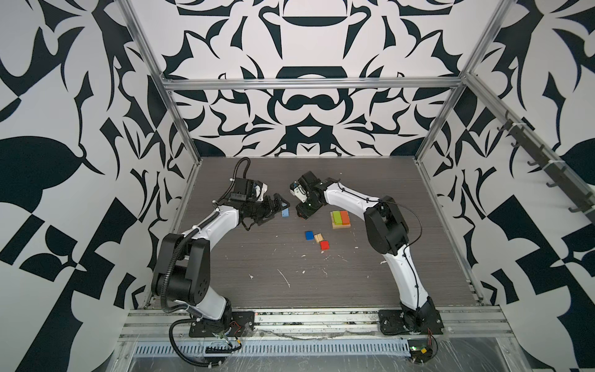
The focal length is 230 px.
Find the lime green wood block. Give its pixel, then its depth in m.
(336, 214), 0.992 m
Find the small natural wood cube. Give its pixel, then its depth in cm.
(319, 237), 93.5 cm
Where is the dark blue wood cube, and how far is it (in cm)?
(309, 235), 94.3 cm
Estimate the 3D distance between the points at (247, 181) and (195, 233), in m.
0.28
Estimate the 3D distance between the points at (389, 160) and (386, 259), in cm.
75.0
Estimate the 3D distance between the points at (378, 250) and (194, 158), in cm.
103.6
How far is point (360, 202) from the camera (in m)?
0.64
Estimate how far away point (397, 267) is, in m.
0.62
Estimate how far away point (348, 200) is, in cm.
67.1
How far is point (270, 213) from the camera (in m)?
0.80
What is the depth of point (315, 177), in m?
0.84
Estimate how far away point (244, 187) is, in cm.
73.3
